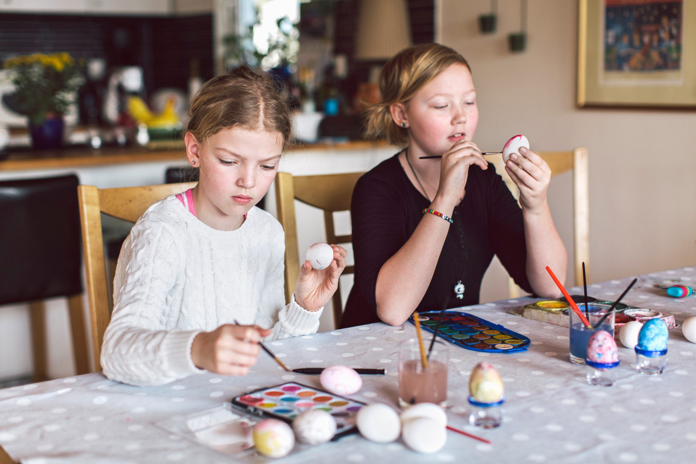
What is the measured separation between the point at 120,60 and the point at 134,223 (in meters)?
4.23

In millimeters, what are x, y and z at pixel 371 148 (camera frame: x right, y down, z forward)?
(107, -381, 2924)

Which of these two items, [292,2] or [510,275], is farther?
[292,2]

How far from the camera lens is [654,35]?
2312 millimetres

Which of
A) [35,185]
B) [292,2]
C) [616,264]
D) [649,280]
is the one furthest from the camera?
[292,2]

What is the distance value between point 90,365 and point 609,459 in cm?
218

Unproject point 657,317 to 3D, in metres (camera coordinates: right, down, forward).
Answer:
(0.54, 0.15, 1.12)

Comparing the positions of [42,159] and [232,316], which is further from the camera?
[42,159]

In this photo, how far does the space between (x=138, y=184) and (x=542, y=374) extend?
2.02 metres

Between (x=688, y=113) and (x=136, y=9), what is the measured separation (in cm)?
407

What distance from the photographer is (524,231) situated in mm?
1442

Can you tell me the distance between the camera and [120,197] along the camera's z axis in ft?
4.45

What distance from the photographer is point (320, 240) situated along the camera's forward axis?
289cm

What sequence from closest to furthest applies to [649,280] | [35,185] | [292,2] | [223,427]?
[223,427]
[649,280]
[35,185]
[292,2]

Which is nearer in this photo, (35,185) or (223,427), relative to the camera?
(223,427)

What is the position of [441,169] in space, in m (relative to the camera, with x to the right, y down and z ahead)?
(0.19, -0.12, 1.28)

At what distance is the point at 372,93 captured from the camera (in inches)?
131

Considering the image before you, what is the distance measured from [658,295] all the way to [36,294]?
71.6 inches

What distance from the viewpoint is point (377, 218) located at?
4.59ft

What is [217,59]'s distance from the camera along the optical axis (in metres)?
4.84

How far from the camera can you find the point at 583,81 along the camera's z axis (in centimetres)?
261

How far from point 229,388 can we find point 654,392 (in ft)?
1.90

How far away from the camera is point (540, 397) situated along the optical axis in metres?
0.85
